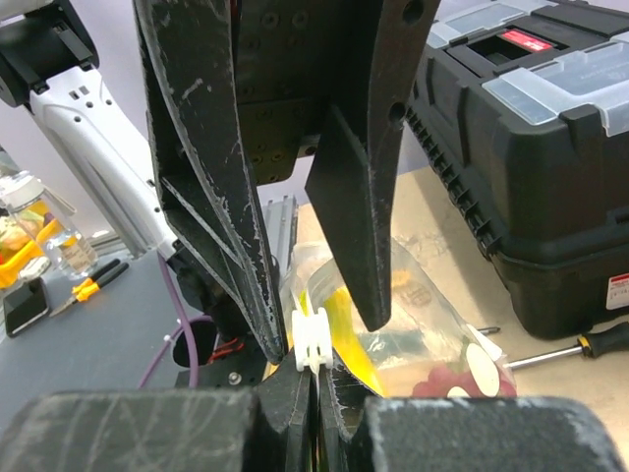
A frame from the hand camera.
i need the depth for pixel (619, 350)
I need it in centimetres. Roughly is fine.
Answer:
35 centimetres
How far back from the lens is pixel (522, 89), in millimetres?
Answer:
325 millimetres
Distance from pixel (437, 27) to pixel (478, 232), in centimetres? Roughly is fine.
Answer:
33 centimetres
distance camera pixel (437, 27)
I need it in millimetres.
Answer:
552 millimetres
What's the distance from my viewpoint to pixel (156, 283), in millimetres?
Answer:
682 millimetres
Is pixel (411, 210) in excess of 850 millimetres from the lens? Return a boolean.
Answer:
false
